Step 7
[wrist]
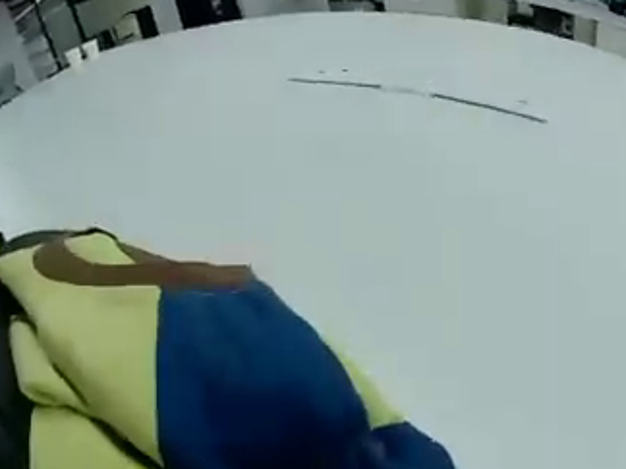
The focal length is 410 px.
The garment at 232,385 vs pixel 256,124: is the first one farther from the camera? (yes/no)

no

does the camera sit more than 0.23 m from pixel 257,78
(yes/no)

yes

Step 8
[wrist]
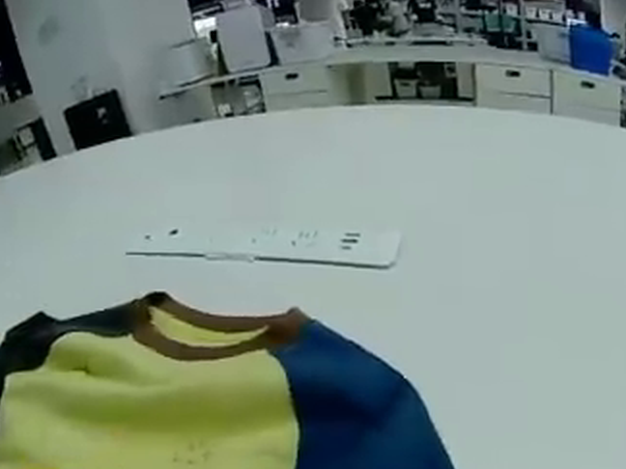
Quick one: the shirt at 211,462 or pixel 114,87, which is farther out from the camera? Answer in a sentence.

The more distant is pixel 114,87.

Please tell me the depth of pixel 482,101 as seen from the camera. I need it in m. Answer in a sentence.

The camera is 1.824 m from pixel 482,101.

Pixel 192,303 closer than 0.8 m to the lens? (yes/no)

yes

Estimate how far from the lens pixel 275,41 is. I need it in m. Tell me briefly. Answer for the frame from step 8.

Estimated at 1.996 m.

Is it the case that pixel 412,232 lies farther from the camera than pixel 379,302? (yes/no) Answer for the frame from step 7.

yes

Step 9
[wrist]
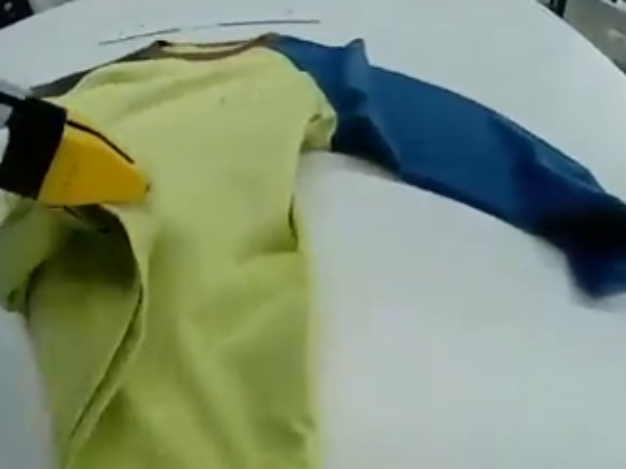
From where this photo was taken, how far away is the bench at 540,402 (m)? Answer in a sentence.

I'd say 0.134 m.

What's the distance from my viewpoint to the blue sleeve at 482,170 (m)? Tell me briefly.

0.230 m from the camera.

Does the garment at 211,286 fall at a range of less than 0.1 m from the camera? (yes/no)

no

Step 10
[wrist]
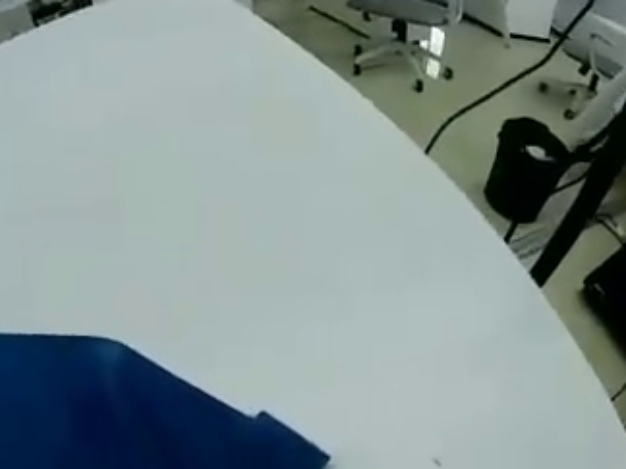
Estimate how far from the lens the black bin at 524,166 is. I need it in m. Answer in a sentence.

That's 1.138 m.

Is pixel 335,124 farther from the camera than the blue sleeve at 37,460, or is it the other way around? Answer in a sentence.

I'd go with pixel 335,124.

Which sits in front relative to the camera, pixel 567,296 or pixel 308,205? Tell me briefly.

pixel 308,205

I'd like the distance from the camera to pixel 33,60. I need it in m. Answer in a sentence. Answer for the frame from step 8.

That's 2.197 m.

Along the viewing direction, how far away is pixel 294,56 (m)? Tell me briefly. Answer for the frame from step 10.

Maybe 0.360 m.

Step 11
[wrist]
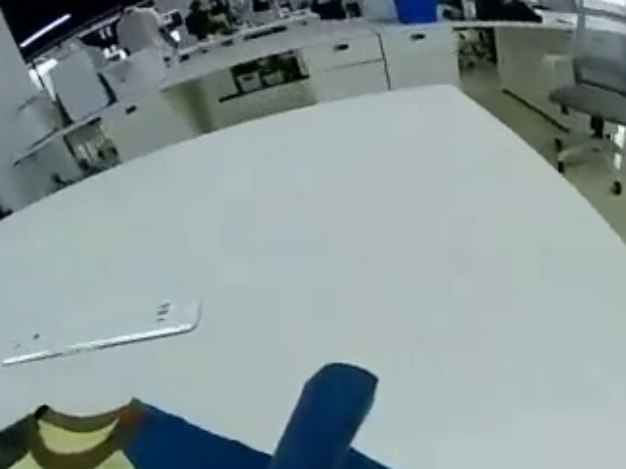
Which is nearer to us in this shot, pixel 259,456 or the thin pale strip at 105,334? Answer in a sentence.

That's pixel 259,456.

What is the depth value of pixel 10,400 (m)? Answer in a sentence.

The depth is 0.338 m.

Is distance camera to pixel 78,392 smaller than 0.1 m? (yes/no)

no

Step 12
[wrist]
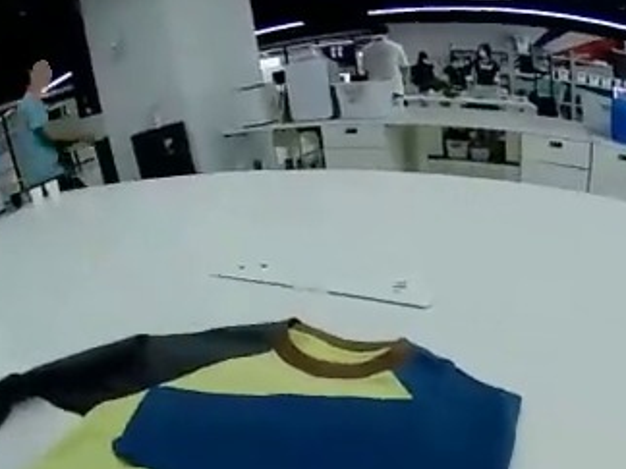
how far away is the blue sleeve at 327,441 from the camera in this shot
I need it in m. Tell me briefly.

0.269 m.

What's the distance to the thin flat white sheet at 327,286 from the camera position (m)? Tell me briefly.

Estimated at 0.501 m.

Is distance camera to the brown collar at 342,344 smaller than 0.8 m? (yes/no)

yes

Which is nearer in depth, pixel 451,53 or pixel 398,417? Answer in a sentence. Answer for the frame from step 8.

It looks like pixel 398,417 is nearer.

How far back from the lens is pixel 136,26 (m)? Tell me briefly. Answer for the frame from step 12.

Close to 2.469 m.

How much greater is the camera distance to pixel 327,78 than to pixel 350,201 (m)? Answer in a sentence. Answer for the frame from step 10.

Pixel 327,78 is 0.110 m farther back.

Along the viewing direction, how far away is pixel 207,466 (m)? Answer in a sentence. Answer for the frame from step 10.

Pixel 207,466 sits about 0.116 m away.

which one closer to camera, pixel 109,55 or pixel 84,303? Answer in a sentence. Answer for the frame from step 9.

That's pixel 84,303.

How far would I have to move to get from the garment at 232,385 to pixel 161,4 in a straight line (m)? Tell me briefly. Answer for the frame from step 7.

3.115 m or so.

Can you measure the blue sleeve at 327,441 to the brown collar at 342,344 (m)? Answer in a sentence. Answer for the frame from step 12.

I get 0.123 m.

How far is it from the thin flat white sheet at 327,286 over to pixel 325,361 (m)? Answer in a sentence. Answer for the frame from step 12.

My estimate is 0.152 m.

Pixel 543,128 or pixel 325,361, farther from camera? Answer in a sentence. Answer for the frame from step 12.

Pixel 543,128, it's more distant.

